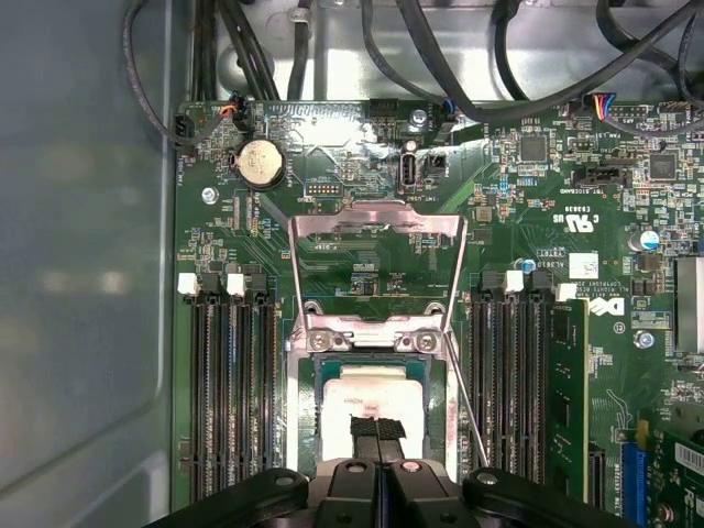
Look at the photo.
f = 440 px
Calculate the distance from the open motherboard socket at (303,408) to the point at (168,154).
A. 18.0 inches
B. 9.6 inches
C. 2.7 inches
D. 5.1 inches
D.
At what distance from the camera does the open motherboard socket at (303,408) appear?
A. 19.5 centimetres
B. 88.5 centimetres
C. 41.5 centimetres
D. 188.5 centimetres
A.
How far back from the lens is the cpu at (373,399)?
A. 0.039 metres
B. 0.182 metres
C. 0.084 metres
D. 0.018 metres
B.
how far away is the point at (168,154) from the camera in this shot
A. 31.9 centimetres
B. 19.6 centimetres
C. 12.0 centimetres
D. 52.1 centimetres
B.
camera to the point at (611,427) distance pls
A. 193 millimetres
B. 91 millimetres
A.
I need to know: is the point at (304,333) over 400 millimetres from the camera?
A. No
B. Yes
A.
